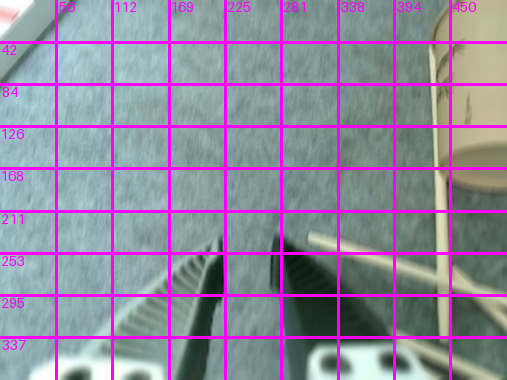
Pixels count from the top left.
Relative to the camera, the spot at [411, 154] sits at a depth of 0.212 metres.
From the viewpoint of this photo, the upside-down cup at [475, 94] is 0.168 metres away.
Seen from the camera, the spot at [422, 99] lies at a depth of 0.228 metres.
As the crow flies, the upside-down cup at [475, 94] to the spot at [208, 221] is 0.149 metres.
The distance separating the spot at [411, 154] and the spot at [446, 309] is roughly 0.088 metres.
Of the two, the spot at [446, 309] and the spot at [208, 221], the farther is the spot at [208, 221].
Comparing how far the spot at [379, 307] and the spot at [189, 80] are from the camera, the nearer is the spot at [379, 307].
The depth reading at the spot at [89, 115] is 0.246 metres.
